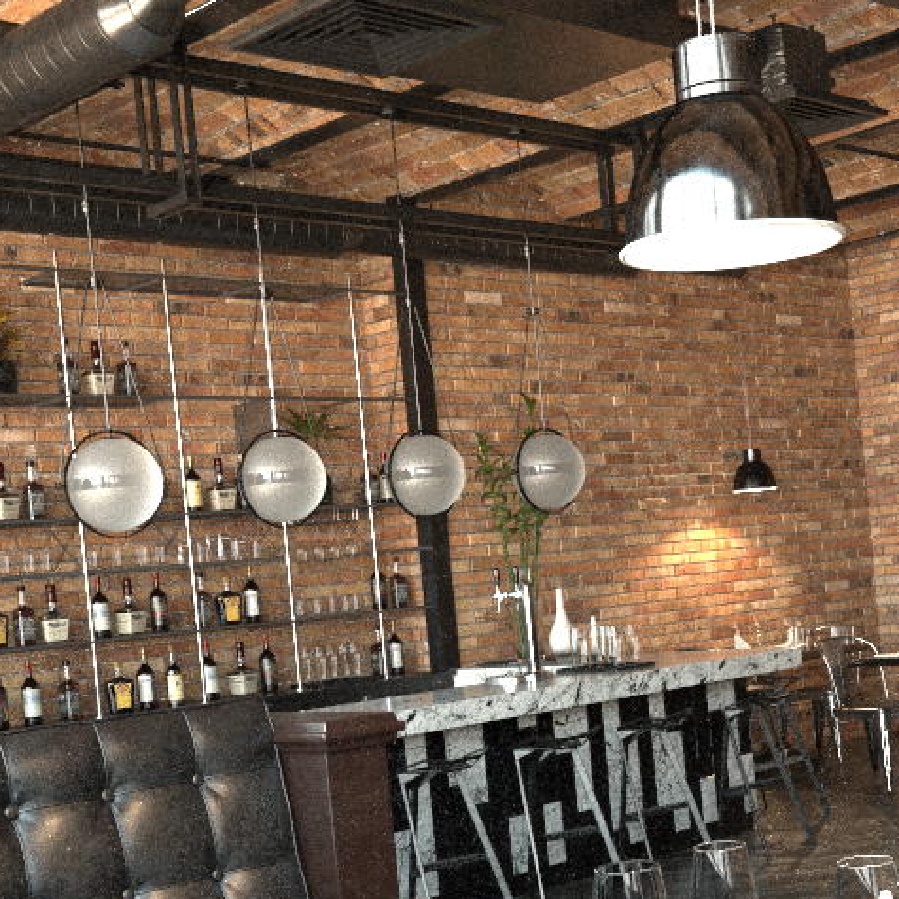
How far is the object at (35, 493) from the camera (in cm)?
776.9
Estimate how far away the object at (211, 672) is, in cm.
841.0
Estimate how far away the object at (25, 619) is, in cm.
770.6
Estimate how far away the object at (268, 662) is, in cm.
866.2
